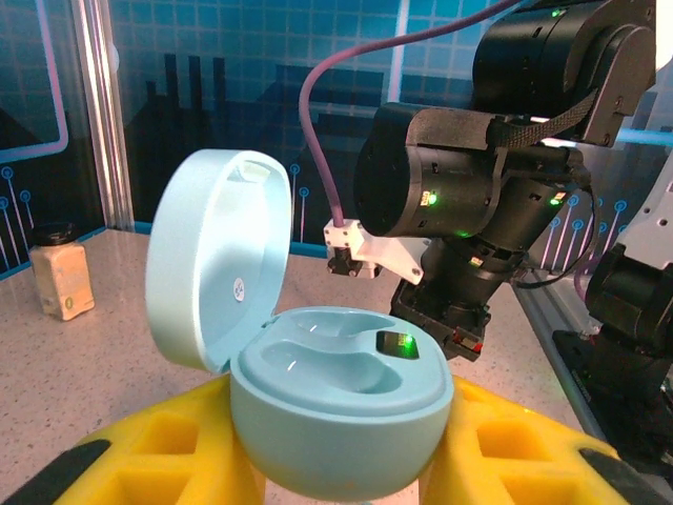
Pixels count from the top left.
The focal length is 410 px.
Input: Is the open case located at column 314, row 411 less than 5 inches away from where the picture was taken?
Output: yes
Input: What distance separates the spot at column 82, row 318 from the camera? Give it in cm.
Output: approximately 47.6 centimeters
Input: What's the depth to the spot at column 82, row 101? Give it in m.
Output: approximately 0.686 meters
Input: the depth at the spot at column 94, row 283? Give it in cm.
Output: approximately 55.3 centimeters
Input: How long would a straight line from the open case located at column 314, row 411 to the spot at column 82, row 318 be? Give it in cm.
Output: approximately 51.6 centimeters
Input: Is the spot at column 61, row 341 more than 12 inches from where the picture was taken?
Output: yes
